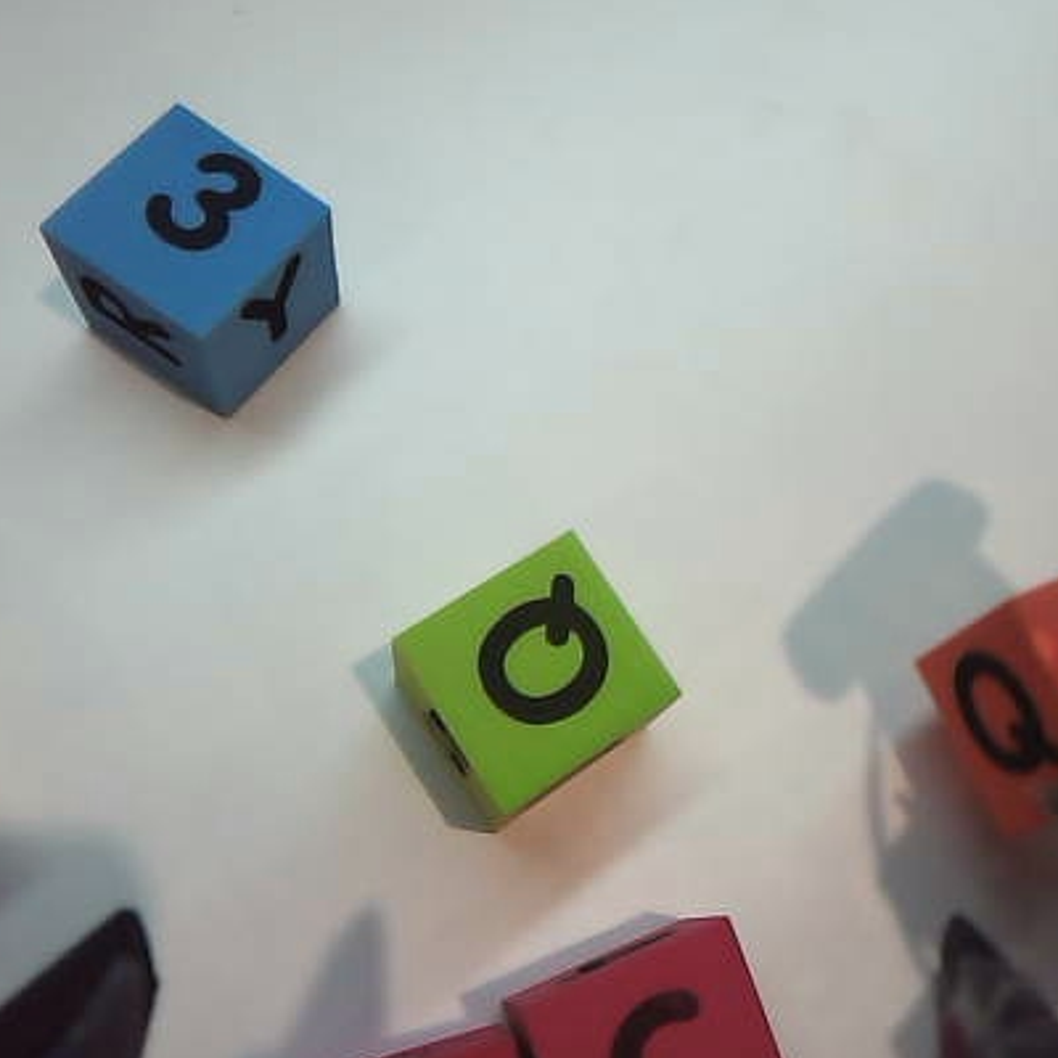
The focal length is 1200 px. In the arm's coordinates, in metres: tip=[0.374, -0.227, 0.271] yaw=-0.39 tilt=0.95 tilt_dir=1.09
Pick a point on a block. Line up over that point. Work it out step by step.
Block: at (197, 257)
Going straight down, the gripper lands at: (491, 1015)
Error right in the picture ≈ -0.089 m
Error up in the picture ≈ 0.173 m
Picture right, in the arm's axes = (cos(yaw), sin(yaw)) = (cos(-0.39), sin(-0.39)) = (0.925, -0.380)
Picture up, in the arm's axes = (-sin(yaw), cos(yaw)) = (0.380, 0.925)
Move = error right × picture right + error up × picture up = -0.089 × (0.925, -0.380) + 0.173 × (0.380, 0.925) = (-0.017, 0.194) m
Goal = tip + move = (0.374, -0.227) + (-0.017, 0.194) = (0.357, -0.033) m
Length of the move = √((-0.017)² + 0.194²) = 0.195 m
Lined up already (within 0.02 m)? 0.195 ≥ 0.02, so no
